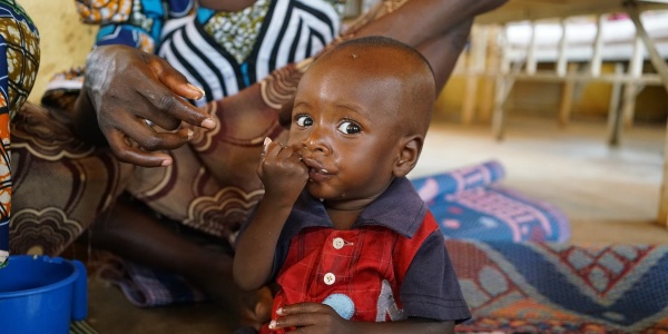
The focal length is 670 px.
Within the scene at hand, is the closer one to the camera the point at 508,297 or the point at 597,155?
the point at 508,297

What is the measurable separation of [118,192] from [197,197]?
137 mm

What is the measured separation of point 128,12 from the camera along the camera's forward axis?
111 cm

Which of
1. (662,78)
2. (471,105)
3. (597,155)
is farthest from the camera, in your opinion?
(471,105)

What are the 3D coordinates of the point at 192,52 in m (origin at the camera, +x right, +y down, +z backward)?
(-0.25, -0.20, -1.17)

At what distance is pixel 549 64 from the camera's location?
563 cm

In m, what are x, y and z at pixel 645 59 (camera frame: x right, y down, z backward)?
(1.80, -0.62, -3.86)

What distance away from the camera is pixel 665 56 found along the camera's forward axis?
3061mm

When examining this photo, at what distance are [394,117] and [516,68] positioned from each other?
3.37 meters

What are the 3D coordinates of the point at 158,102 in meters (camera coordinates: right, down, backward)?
(-0.20, -0.07, -0.75)

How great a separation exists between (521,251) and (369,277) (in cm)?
54

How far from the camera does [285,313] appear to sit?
73 cm

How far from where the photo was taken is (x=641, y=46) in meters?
3.16

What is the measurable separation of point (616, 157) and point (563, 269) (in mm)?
2183

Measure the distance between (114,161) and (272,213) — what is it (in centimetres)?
41

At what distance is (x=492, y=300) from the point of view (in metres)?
1.17

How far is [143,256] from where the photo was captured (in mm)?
1179

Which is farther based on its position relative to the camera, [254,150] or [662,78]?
[662,78]

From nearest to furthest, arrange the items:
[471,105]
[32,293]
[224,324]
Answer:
[32,293] → [224,324] → [471,105]

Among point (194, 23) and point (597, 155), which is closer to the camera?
point (194, 23)

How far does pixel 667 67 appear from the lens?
1.97 metres

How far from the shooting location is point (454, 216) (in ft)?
5.47

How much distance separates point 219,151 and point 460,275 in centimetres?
48
